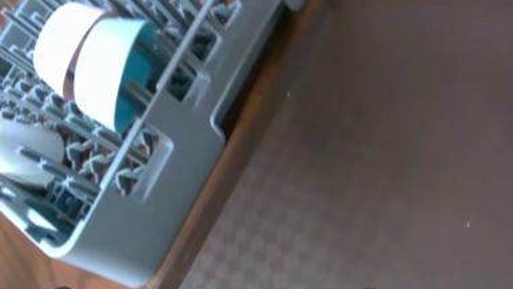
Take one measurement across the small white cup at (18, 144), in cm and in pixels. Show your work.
Real size ≈ 6.6 cm
Endpoints: (8, 177), (26, 123)
Size in the image = √((26 - 8)² + (177 - 123)²) = 57 px
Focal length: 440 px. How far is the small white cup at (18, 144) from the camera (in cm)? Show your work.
Distance = focal length × real size / size in the image = 440 × 6.6 / 57 = 50.9 cm
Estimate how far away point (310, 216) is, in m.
0.349
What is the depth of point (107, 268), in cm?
37.8
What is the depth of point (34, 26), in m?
0.709
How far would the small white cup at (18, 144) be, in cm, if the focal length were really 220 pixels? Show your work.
Distance = focal length × real size / size in the image = 220 × 6.6 / 57 = 25.5 cm
